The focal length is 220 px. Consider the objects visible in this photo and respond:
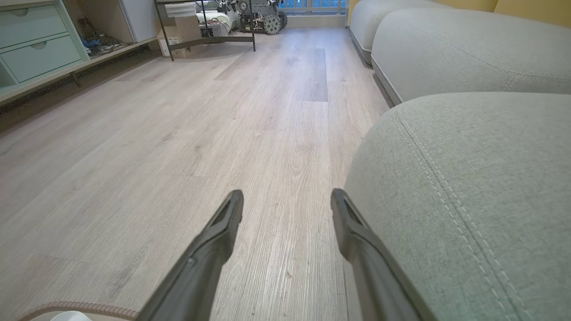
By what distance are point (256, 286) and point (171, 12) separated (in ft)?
7.24

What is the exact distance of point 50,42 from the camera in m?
1.12

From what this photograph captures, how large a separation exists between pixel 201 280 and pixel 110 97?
1.65 metres

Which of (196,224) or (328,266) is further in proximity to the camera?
(196,224)

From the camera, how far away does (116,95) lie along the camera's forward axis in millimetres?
1339

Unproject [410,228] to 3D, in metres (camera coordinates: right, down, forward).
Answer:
(0.099, 0.053, 0.176)

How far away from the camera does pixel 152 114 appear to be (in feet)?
3.58

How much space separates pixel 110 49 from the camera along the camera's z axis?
1532mm

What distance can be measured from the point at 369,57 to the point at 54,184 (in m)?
1.72

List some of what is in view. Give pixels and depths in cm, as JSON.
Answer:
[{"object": "seat", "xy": [469, 178], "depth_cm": 17.2}]

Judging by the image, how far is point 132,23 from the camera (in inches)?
64.72

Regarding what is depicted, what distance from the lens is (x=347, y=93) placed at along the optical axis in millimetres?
1194

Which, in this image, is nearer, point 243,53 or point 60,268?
point 60,268

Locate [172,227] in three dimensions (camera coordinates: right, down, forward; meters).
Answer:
(-0.286, 0.167, 0.566)

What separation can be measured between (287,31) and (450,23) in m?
2.50

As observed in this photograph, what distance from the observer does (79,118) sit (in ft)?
3.63

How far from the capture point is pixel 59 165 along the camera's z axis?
0.80 meters
